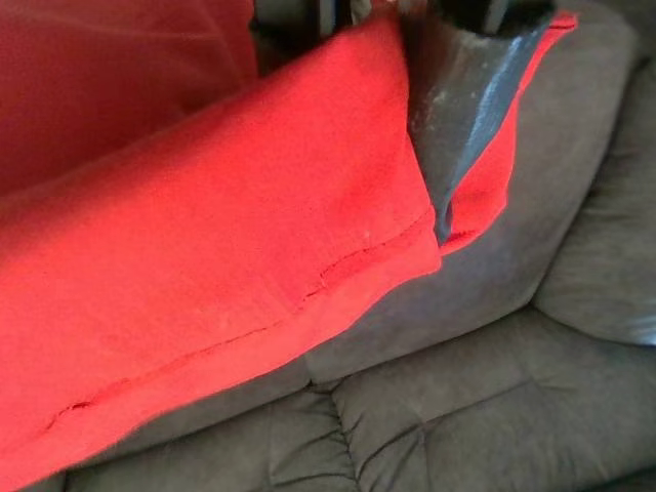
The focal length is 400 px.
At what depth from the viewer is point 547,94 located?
47.0 cm

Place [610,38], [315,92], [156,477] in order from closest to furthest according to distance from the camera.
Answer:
[315,92] → [610,38] → [156,477]

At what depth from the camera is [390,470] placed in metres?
0.719

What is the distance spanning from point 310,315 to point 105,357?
1.34 inches

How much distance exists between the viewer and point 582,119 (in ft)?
1.639

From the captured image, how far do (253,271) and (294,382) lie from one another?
0.728 m

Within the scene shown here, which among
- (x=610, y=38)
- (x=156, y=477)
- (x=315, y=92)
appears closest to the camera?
(x=315, y=92)

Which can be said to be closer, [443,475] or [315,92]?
[315,92]

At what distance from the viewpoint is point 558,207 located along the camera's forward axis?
1.924ft

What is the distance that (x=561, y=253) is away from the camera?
697 millimetres

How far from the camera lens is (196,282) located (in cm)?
6.0

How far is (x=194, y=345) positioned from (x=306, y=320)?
0.065 feet

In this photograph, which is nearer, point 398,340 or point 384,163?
point 384,163

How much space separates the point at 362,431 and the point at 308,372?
5.94 inches

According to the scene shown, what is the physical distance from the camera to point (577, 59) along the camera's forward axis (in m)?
0.473

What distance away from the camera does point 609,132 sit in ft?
1.732

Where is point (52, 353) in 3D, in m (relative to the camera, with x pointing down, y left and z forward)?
(0.016, 0.043, 0.061)

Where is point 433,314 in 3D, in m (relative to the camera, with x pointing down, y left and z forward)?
(0.106, -0.171, 0.676)

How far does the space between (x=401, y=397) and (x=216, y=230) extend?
2.509 feet

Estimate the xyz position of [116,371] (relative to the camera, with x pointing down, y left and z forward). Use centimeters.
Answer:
(2.0, 3.6, 6.7)

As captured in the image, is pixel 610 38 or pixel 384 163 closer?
pixel 384 163

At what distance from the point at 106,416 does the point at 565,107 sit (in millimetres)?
563

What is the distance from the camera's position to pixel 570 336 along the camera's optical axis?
774 mm
